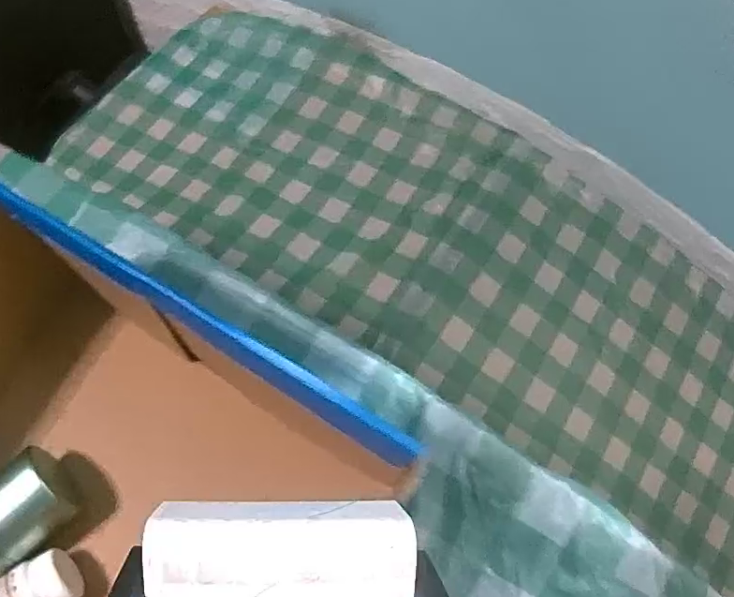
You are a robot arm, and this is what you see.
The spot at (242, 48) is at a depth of 85.7 cm.
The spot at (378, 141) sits 79.1 cm from the camera.
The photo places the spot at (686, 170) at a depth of 64.6 cm.
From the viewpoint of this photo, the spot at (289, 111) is 81.7 cm away.
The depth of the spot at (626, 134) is 67.4 cm.
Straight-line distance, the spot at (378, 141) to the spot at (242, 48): 28.5 cm.
